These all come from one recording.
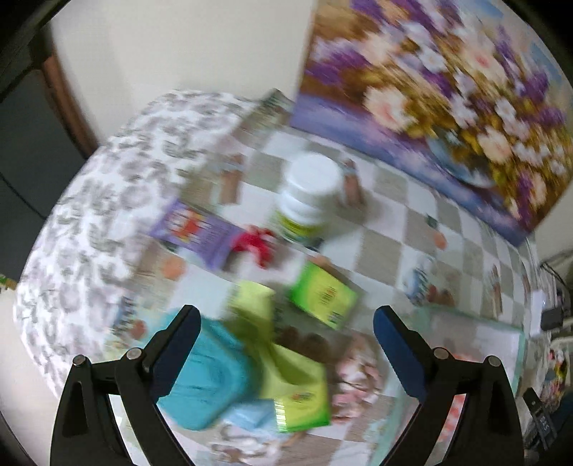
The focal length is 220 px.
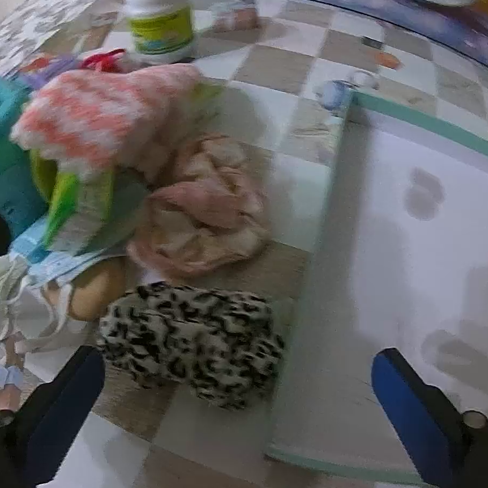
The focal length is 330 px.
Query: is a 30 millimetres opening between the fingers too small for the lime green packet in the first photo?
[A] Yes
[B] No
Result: [A] Yes
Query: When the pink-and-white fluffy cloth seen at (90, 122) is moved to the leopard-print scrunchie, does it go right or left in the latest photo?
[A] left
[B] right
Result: [B] right
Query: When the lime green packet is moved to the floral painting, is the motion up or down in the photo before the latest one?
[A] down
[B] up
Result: [B] up
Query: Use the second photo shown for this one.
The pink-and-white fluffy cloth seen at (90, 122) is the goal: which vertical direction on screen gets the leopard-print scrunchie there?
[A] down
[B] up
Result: [B] up
